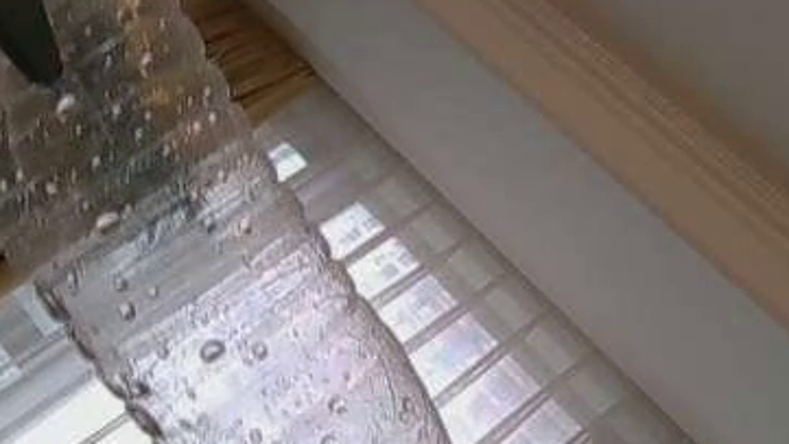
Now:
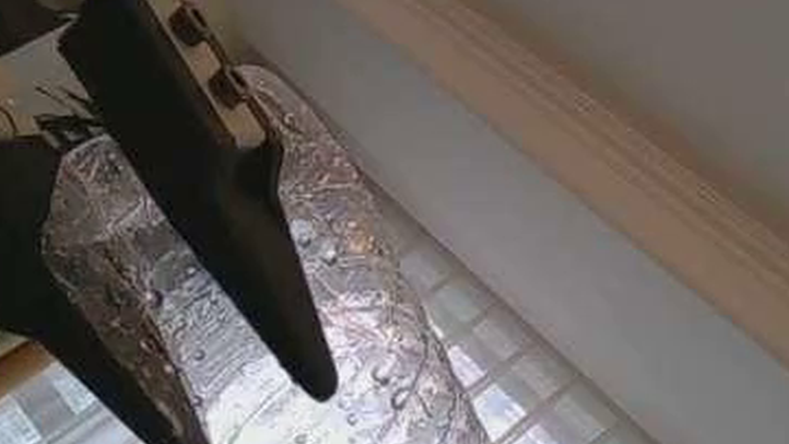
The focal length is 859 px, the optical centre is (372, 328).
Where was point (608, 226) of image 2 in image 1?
[584, 154]
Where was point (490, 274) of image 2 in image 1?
[466, 203]
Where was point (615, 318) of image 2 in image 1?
[588, 249]
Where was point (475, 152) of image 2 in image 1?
[453, 76]
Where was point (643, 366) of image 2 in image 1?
[615, 298]
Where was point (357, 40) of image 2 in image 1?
out of view
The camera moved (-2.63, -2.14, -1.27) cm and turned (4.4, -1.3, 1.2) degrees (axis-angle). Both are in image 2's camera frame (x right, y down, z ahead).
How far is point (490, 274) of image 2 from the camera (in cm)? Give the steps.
Same point in image 1: (466, 203)
Lens distortion: small
Corrected for the turn = (466, 203) rotated by (-4.4, 1.3, -1.2) degrees = (483, 267)
Shift in x = 483 - 490 = -7 px, too small to triangulate
Estimated depth: about 276.9 cm
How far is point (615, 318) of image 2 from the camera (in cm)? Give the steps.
Same point in image 1: (588, 249)
Lens distortion: small
Corrected for the turn = (588, 249) rotated by (-4.4, 1.3, -1.2) degrees = (607, 310)
Shift in x = 607 - 615 = -8 px, too small to triangulate
Estimated depth: about 231.6 cm
